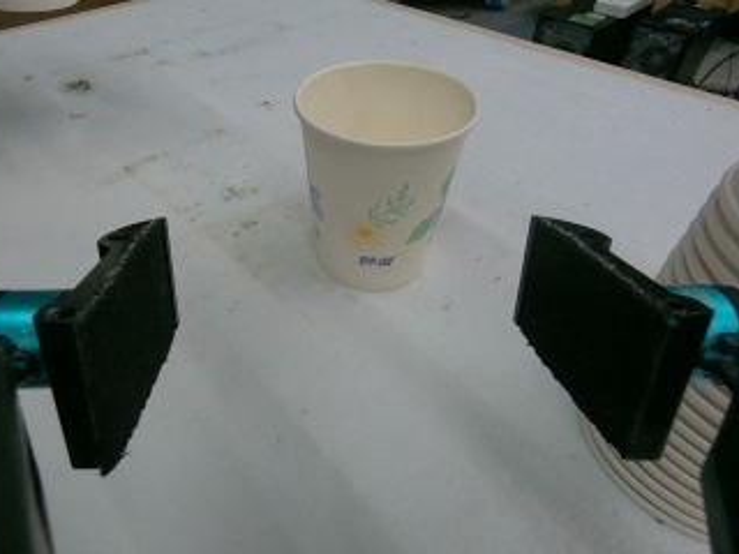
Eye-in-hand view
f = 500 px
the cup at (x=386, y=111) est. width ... 5.7 cm.
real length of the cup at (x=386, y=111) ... 9.7 cm.
